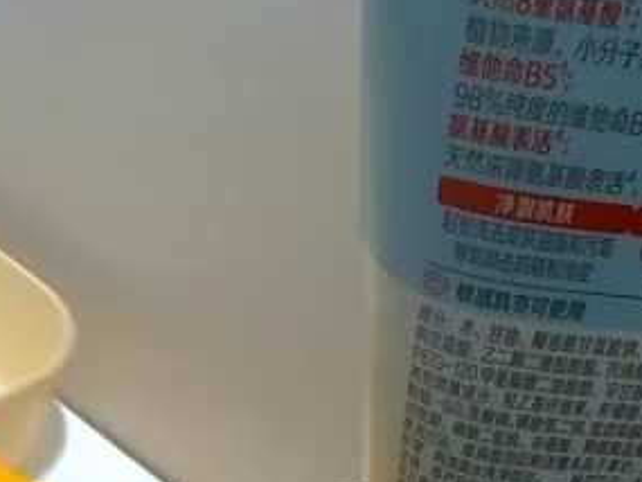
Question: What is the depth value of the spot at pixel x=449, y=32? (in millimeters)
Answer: 76 mm

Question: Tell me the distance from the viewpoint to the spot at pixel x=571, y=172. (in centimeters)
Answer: 7.9 cm

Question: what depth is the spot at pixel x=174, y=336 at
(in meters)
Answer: 0.454 m

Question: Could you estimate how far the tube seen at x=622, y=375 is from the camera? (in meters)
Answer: 0.089 m

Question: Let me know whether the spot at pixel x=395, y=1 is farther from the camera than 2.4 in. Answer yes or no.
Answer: Yes

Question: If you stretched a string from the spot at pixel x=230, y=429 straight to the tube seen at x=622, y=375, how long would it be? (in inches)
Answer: 14.9 in

